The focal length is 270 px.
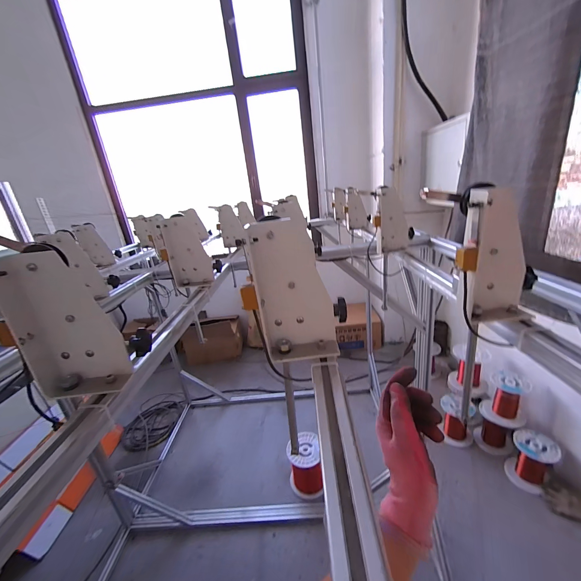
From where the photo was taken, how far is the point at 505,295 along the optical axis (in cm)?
37.5

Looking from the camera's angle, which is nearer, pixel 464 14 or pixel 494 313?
pixel 494 313

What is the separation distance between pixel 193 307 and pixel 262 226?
0.322 metres

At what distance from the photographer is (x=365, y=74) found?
202.3 centimetres

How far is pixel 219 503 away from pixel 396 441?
155.2cm

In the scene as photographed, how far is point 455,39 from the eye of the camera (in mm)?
1608

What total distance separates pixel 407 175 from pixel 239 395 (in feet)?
6.796

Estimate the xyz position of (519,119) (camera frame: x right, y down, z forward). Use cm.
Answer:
(77.6, -57.8, 92.3)

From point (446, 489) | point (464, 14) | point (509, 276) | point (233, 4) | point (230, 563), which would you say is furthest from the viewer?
point (233, 4)

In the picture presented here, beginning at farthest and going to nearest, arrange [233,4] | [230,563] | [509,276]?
1. [233,4]
2. [230,563]
3. [509,276]

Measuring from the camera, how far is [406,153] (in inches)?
75.19

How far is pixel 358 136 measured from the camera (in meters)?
2.144

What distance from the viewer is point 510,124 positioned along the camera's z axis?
3.157 ft

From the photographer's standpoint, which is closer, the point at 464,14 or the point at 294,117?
the point at 464,14

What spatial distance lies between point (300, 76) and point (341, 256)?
2057 mm

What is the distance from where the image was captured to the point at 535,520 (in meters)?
1.286

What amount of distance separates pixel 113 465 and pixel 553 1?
268.9 centimetres

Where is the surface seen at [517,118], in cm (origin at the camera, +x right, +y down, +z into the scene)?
(77.4, -58.7, 93.0)

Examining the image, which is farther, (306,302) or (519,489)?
(519,489)

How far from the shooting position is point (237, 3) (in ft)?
6.544

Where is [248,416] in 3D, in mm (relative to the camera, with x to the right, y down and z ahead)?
(-287, 855, 1856)

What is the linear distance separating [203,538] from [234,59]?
122.98 inches

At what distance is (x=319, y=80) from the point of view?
2120 mm
